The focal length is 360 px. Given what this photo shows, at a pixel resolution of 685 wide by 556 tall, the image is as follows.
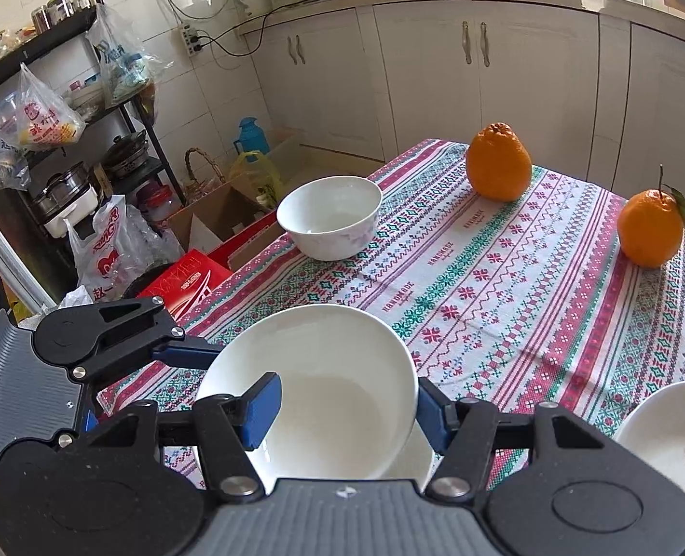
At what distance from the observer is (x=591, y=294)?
281 millimetres

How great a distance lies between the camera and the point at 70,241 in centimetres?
97.5

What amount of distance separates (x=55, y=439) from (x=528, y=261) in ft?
1.295

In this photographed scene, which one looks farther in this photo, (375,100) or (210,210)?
(375,100)

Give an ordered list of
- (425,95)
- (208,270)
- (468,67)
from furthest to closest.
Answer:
(425,95) > (468,67) > (208,270)

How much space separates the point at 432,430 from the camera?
0.104 meters

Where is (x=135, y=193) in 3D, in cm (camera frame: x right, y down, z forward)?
(-92.9, -39.3, 139.7)

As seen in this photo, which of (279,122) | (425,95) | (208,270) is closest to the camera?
(208,270)

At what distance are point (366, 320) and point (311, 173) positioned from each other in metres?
1.688

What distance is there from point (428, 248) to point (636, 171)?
2.826ft

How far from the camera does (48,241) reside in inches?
39.68

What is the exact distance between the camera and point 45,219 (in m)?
0.958

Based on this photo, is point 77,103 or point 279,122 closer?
point 77,103

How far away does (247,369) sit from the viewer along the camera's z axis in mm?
172

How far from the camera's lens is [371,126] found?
1.410 meters

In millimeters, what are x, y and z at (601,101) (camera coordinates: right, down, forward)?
(688, -489, 691)

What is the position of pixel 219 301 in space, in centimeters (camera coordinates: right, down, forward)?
(-13.2, 2.5, 37.1)

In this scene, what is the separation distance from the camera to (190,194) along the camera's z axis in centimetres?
125.8

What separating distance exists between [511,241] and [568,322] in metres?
0.115

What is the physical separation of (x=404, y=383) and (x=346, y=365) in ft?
0.111

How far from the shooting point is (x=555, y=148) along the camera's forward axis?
0.896 m

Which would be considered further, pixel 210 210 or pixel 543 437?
pixel 210 210

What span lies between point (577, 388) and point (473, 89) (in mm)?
1041
